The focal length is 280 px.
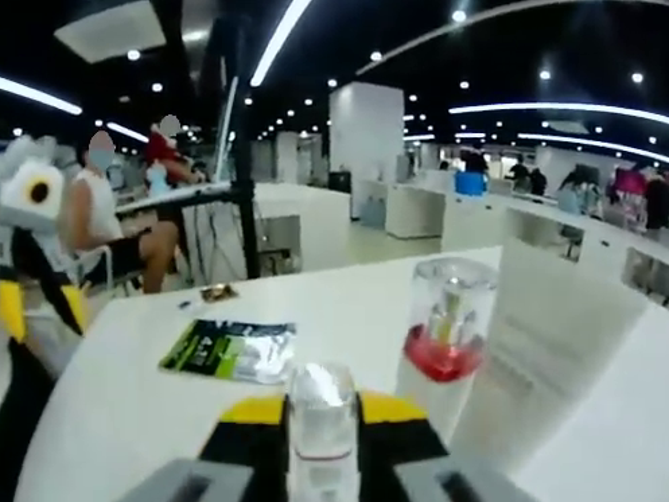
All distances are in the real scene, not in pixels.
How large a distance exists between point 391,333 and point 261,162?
535.9 centimetres

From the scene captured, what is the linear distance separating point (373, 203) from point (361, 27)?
8.277ft

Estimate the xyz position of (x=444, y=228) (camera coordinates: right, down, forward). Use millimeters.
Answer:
(1156, -250, 2799)

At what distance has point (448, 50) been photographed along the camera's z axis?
9.360ft

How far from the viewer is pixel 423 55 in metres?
3.135

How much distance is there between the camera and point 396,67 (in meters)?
3.614

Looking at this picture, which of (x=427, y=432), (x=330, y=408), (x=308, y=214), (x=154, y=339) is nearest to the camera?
(x=427, y=432)

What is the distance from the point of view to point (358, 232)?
158.12 inches

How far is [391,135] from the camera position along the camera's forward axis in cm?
422.0

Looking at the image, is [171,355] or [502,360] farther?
[171,355]

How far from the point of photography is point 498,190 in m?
3.560

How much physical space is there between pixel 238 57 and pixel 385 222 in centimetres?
346.9

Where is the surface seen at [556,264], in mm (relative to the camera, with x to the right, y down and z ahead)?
(68, 3, 66)

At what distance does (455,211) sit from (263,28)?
9.718 feet

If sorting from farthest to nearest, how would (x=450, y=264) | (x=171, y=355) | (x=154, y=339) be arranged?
1. (x=154, y=339)
2. (x=171, y=355)
3. (x=450, y=264)

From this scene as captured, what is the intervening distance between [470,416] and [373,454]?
56 mm

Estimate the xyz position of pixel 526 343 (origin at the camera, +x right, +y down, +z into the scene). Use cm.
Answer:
(6.5, 3.0, 7.5)

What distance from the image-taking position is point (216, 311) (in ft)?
1.341

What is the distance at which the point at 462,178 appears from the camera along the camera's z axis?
266.1cm

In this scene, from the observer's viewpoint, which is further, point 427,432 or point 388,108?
point 388,108

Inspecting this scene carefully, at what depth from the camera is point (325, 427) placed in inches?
3.76

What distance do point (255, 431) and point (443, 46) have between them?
13.586 ft

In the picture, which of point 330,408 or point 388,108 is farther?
point 388,108
